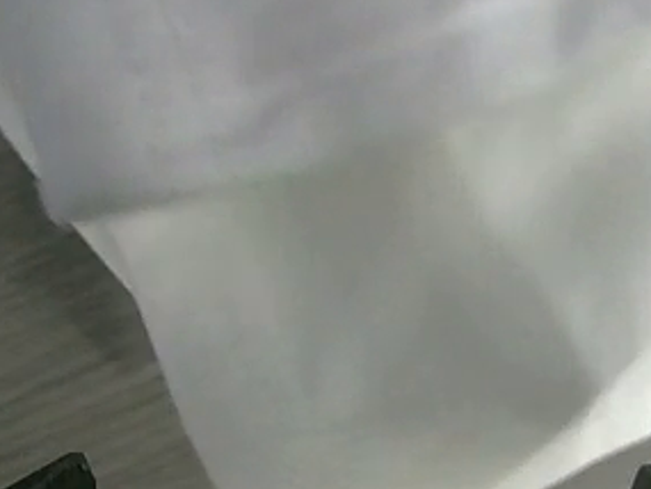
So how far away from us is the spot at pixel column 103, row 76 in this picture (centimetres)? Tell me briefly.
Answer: Roughly 14.3 cm.
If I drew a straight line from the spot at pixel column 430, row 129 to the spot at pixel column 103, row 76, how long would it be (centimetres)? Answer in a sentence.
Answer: It comes to 5.1 cm.
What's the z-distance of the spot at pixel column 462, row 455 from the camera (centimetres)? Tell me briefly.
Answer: Close to 17.7 cm.
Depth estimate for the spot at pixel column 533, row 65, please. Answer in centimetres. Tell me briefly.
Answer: 14.1 cm from the camera.
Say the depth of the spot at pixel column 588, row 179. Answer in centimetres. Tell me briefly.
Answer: Approximately 14.9 cm.
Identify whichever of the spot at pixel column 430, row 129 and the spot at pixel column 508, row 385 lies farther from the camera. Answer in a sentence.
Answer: I think the spot at pixel column 508, row 385.
